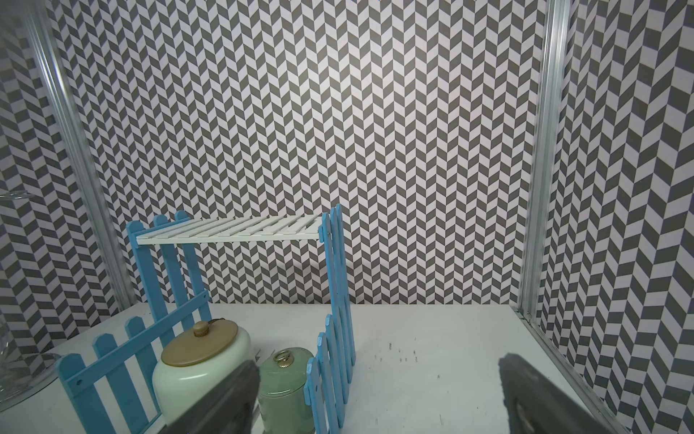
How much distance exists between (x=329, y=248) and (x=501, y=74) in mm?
509

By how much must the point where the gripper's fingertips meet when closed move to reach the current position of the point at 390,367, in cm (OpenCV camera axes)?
(5.5, 20.4, 37.4)

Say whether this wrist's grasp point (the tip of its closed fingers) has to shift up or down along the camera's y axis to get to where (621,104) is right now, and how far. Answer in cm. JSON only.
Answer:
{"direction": "up", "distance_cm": 21.6}

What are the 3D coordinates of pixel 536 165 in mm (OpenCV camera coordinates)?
(383, -122, 526)

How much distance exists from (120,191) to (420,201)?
33.62 inches

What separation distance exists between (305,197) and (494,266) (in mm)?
512

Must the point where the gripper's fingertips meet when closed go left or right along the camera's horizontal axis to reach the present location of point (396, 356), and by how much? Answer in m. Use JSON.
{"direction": "right", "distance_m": 0.070}

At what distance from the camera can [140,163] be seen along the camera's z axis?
673 mm

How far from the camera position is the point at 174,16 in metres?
0.569

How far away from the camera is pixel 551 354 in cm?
50.4

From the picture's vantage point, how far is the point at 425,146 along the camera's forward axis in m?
0.572

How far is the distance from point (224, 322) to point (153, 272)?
0.134 metres

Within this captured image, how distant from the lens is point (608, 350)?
0.382m

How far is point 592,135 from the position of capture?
0.404 meters

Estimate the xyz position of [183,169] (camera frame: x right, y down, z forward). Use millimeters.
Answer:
(-481, -142, 660)

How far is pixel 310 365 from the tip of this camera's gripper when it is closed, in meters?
0.193

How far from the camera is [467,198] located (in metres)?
0.589

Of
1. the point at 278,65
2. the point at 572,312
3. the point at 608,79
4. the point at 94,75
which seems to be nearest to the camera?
the point at 608,79

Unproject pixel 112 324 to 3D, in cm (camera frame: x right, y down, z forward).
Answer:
(-67.1, 25.0, 65.5)

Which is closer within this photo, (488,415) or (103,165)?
(488,415)

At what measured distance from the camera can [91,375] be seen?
30.8 cm

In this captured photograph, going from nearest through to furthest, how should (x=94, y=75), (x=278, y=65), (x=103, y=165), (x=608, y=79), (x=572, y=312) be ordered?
(x=608, y=79), (x=572, y=312), (x=278, y=65), (x=94, y=75), (x=103, y=165)

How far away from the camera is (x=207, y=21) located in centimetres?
56.3

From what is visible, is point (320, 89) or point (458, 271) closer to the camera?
point (320, 89)

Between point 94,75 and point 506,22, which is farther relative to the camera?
point 94,75

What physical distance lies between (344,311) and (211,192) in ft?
1.662

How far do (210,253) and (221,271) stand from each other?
0.058 metres
